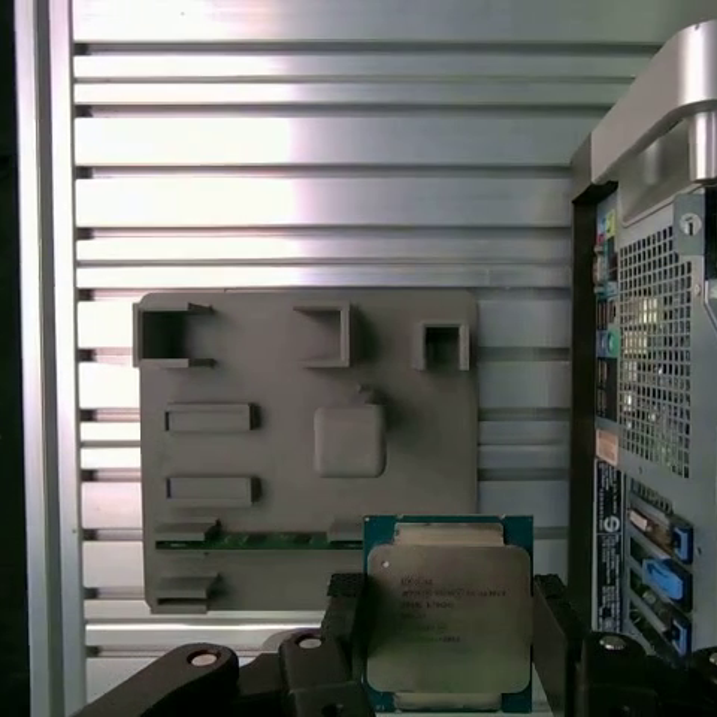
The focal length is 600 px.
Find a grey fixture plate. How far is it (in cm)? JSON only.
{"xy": [302, 447], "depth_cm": 38.4}
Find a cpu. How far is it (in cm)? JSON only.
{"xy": [447, 613], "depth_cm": 15.2}
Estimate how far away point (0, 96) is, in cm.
118.3
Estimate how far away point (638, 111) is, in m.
0.261
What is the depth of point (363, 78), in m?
0.383
